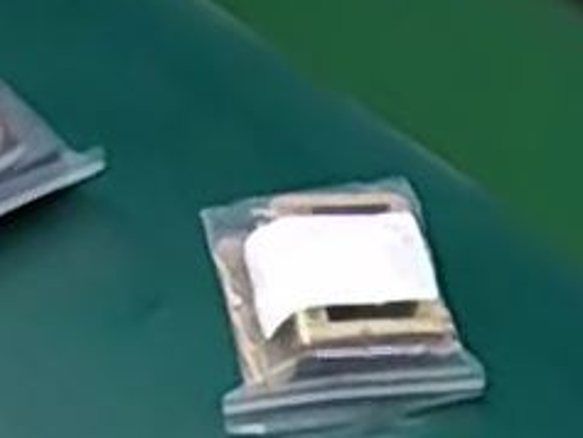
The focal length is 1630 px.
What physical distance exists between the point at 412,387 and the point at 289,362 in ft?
0.14

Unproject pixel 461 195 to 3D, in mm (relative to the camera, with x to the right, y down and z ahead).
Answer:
(67, -9, 642)

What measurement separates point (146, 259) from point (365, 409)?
115mm

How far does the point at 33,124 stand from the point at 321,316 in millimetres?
154

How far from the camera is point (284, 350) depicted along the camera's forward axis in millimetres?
567

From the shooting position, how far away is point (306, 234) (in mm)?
606

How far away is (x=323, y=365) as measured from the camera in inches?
22.14

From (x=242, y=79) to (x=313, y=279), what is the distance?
13.7cm

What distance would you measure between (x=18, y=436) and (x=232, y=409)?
0.259 ft

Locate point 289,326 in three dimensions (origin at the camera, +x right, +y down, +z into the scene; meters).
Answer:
(-0.001, 0.037, 0.567)

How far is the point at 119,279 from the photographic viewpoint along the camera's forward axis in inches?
24.62

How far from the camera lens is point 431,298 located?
1.890 feet

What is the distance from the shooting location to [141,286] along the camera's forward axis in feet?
2.04

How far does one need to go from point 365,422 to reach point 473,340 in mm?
51

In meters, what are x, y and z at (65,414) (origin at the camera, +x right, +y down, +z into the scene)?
(-0.080, 0.070, 0.584)

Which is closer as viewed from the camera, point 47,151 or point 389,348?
point 389,348

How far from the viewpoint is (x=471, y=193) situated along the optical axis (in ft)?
2.12

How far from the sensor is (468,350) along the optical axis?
566 millimetres

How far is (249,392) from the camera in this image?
1.844ft
